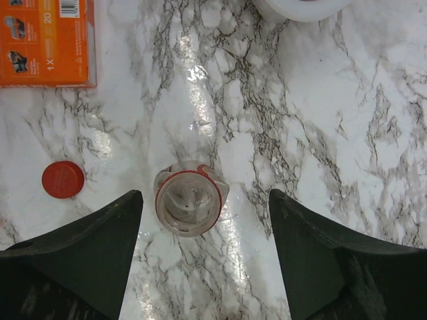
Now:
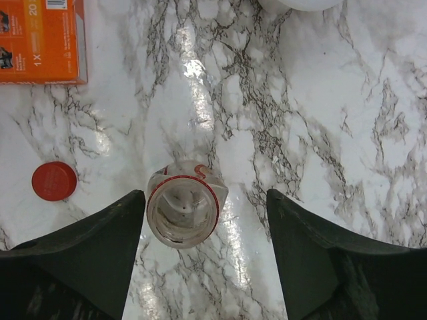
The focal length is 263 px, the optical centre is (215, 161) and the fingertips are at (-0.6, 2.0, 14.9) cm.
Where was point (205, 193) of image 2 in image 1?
[210, 187]
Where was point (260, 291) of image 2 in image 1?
[259, 287]
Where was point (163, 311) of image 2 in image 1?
[165, 306]
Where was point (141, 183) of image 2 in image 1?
[146, 183]
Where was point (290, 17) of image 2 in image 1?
[288, 26]
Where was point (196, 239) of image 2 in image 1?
[201, 228]
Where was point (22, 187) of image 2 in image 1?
[32, 185]
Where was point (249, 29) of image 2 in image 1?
[250, 37]
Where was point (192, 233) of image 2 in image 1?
[196, 225]
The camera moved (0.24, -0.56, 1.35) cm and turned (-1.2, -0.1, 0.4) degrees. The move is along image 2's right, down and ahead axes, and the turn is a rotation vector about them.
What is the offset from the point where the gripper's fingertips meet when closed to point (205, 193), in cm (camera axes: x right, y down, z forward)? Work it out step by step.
Same point in image 1: (210, 187)
Lens distortion: small
Corrected for the turn = (210, 187) rotated by (1.2, 0.1, -0.4) degrees = (211, 181)
Disparity in y = 181 − 193 = -12 px
Pixels from centre = 181 − 161 = 20 px
Depth = (focal length × move down − pixels from centre × move ahead) ÷ disparity = (263 × (-0.56) − 20 × 1.35) ÷ (-12) = (-147.28 − 27) ÷ (-12) = -174.28 ÷ (-12) = 14.5 cm
Right of the camera = (x − centre x) × depth ÷ focal length = (205 − 215) × 14.5 ÷ 263 = -0.6 cm
Down from the camera = (y − centre y) × depth ÷ focal length = (193 − 161) × 14.5 ÷ 263 = 1.8 cm
From the fingertips = (right, down, depth) − fingertips = (-0.6, 1.8, 14.5) − (-0.6, 2.0, 14.9) = (0.0, -0.2, -0.4) cm
Between the fingers? yes
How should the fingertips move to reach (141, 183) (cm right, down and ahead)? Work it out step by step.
Same point in image 1: (146, 183)
Lens distortion: small
Corrected for the turn = (146, 183) rotated by (1.2, 0.1, -0.4) degrees = (147, 178)
Disparity in x = 147 − 141 = 6 px, too small to triangulate
Depth ≈ 27.7 cm
Right of the camera = (x − centre x) × depth ÷ focal length = (141 − 215) × 27.7 ÷ 263 = -7.8 cm
Down from the camera = (y − centre y) × depth ÷ focal length = (183 − 161) × 27.7 ÷ 263 = 2.3 cm
From the fingertips = (right, down, depth) − fingertips = (-7.8, 2.3, 27.7) − (-0.6, 2.0, 14.9) = (-7.2, 0.3, 12.8) cm
Between the fingers? no
